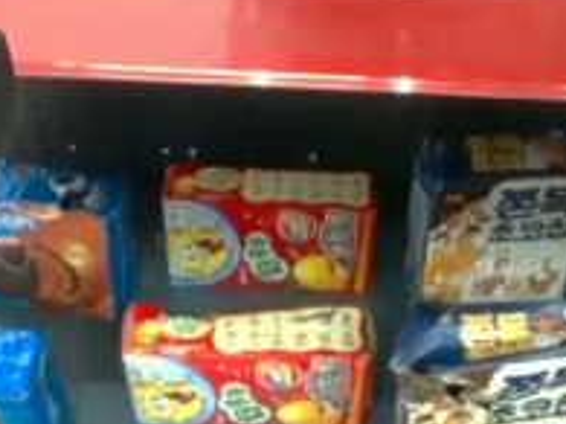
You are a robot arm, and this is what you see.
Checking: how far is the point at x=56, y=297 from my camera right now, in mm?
~712 mm
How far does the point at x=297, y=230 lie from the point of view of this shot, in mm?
~699 mm
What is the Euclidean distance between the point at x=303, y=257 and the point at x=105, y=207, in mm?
~150 mm
